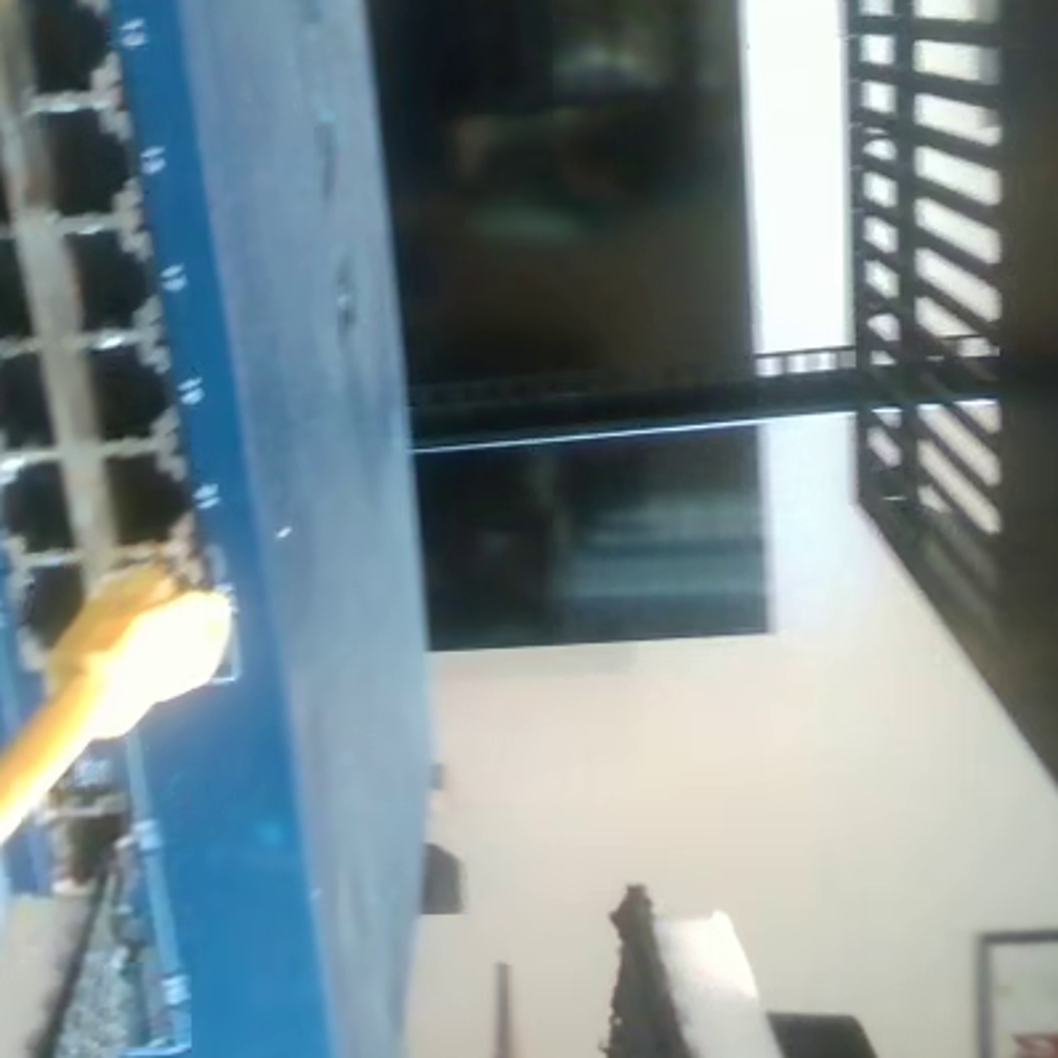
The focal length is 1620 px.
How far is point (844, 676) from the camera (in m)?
4.17
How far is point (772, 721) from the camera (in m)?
4.19
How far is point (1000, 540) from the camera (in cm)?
43.7
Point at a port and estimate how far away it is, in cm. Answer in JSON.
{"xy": [86, 155], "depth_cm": 19.5}
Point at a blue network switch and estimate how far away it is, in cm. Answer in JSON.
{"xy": [283, 780], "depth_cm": 22.1}
